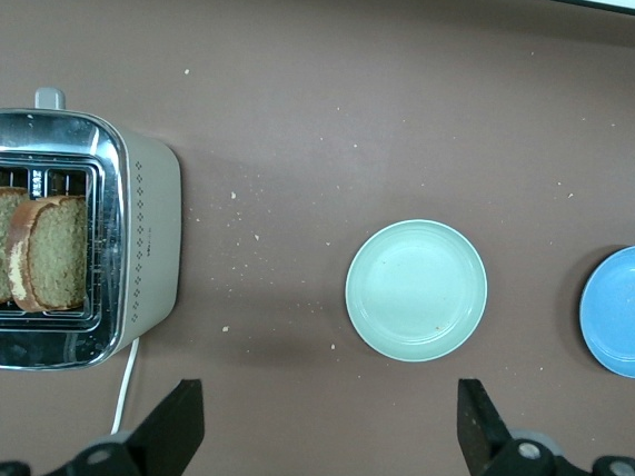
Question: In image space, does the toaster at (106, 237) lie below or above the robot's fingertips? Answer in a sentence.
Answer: In the picture, the toaster at (106, 237) is above the robot's fingertips.

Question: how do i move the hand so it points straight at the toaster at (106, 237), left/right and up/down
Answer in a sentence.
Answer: The lateral and vertical move bringing the gripper in line with the toaster at (106, 237) is 230 mm left and 29 mm up.

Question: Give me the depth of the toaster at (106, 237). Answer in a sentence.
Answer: Seen from the camera, the toaster at (106, 237) lies at a depth of 404 mm.

